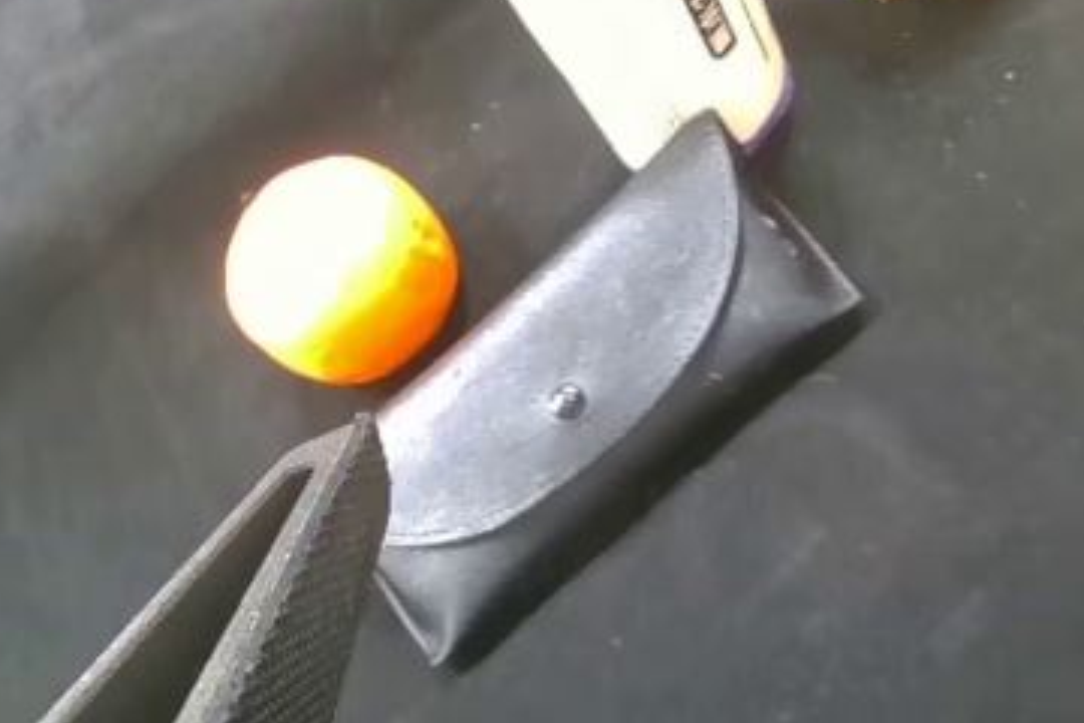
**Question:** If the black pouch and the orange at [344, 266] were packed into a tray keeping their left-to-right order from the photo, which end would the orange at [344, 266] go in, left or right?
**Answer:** Left.

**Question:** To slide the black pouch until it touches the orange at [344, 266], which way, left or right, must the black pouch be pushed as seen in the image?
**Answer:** Left.

